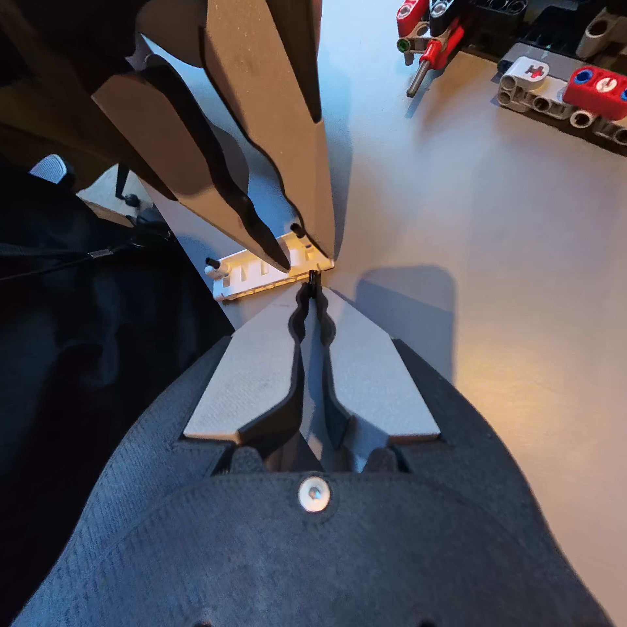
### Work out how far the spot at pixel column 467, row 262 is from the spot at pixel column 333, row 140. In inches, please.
4.4

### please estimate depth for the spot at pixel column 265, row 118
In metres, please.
0.093

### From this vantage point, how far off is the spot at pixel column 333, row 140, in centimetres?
16.4

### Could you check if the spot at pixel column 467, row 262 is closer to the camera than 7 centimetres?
nope

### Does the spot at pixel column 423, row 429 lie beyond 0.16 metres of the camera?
nope

